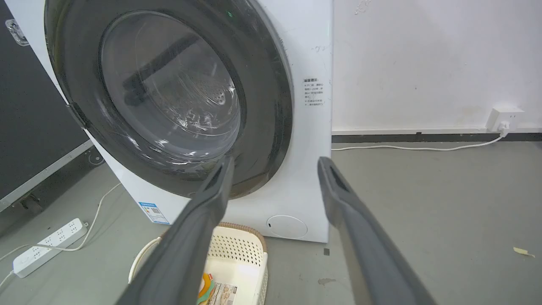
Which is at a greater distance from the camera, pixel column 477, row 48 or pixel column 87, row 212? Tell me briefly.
Pixel column 87, row 212, by depth.
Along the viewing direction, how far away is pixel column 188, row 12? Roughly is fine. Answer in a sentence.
The depth is 289 mm.
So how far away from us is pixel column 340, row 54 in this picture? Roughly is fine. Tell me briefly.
Depth: 764 mm.
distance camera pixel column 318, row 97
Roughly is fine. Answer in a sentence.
The camera is 335 mm from pixel column 318, row 97.
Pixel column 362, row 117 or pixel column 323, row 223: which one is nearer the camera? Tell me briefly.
Closer: pixel column 323, row 223
